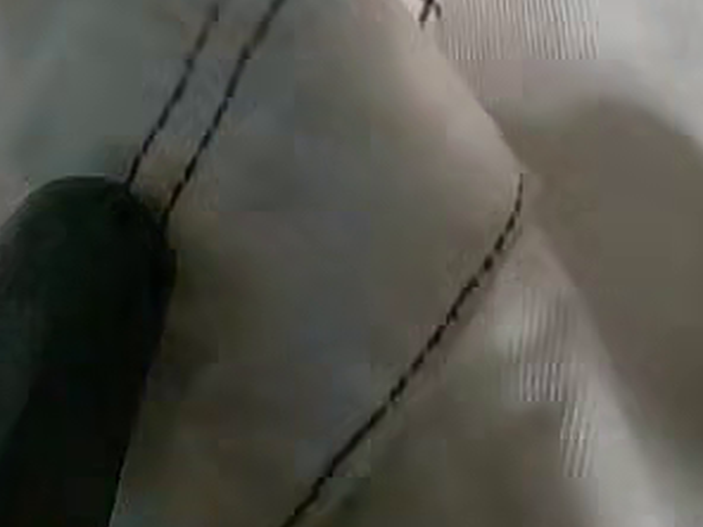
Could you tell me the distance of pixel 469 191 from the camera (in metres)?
0.101

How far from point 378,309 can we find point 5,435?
0.141 feet

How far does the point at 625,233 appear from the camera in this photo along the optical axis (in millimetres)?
110

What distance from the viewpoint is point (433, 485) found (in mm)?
101

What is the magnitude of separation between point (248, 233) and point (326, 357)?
0.015 meters

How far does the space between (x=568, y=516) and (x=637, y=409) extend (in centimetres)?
1.3

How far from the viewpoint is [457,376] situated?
102 mm

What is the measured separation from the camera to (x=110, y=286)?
82 mm

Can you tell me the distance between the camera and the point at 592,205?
0.366 feet

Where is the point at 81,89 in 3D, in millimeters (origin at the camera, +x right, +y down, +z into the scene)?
(-28, -18, 100)

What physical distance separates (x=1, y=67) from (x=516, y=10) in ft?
0.200

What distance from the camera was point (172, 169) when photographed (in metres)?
0.096

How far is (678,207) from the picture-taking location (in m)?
0.114

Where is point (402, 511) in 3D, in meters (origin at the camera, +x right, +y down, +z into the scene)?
(0.005, 0.024, 0.098)

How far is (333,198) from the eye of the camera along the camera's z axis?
9.6cm

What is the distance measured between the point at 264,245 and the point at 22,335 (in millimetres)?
30

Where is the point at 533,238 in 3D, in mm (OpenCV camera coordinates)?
(20, -3, 108)
